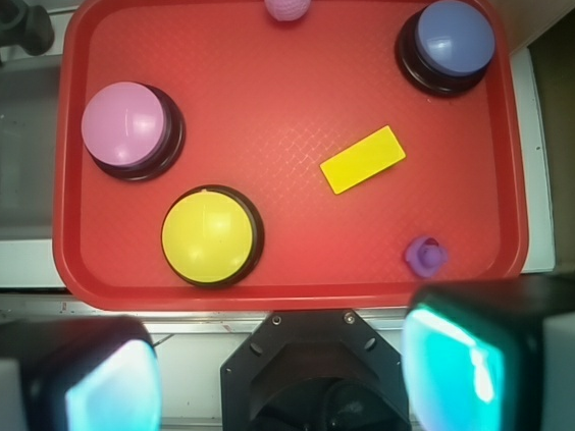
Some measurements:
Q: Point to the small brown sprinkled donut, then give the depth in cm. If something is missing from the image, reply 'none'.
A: none
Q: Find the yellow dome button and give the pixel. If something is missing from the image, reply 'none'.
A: (209, 235)
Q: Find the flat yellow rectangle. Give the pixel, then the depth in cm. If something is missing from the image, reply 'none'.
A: (364, 160), 28.3 cm
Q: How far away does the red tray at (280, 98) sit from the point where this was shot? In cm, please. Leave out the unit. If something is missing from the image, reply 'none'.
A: 30.3
